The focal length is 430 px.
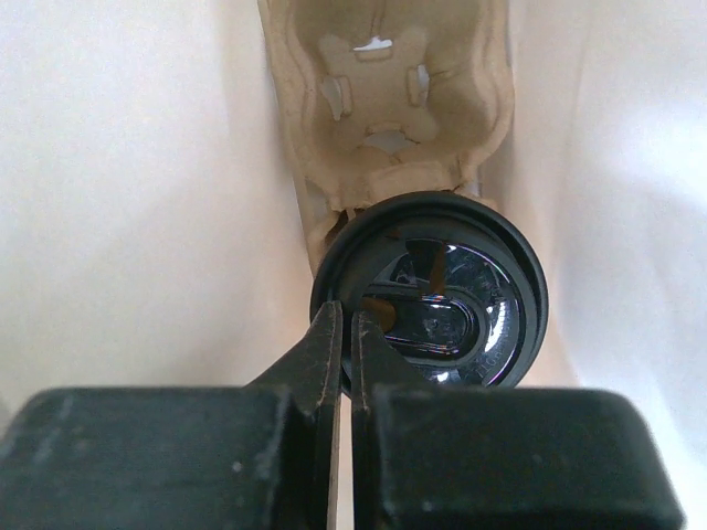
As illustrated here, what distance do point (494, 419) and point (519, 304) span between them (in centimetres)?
11.8

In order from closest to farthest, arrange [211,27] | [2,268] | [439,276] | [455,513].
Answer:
1. [455,513]
2. [439,276]
3. [211,27]
4. [2,268]

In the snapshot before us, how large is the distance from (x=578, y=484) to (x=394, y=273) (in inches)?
4.43

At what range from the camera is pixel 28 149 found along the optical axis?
0.223 m

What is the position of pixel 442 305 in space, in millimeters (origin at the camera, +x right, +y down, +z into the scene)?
(29, 14, 144)

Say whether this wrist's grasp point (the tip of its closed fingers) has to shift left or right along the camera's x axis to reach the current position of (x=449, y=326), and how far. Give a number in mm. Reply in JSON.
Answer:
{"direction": "right", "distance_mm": 34}

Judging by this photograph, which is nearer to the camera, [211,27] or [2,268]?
[211,27]

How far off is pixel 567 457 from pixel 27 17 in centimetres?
26.5

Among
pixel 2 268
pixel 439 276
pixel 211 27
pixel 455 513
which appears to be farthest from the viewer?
pixel 2 268

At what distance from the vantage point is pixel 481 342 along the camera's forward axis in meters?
0.145

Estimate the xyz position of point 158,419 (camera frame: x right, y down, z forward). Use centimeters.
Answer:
(-1.5, 1.2, 3.3)

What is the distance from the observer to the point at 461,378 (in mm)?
146

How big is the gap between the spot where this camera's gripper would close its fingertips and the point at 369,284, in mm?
17

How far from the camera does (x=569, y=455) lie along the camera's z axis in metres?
0.031

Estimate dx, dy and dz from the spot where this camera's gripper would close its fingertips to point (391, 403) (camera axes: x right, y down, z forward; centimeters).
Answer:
(0.6, -0.7, -11.4)

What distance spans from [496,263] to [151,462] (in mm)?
127

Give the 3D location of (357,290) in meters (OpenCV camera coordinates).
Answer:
(0.001, 0.009, 0.140)

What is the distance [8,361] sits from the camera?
28.4 centimetres

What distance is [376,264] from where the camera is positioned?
14.1 centimetres

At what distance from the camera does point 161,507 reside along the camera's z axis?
0.029m

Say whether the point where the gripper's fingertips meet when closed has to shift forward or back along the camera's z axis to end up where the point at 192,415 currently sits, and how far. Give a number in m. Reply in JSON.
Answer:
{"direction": "back", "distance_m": 0.116}

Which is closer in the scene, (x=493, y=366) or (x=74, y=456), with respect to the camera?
(x=74, y=456)

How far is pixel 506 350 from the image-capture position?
145mm

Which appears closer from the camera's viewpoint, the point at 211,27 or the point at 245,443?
the point at 245,443

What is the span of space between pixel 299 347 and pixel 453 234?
0.066 meters

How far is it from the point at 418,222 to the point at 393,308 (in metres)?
0.029

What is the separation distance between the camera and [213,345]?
28.8 cm
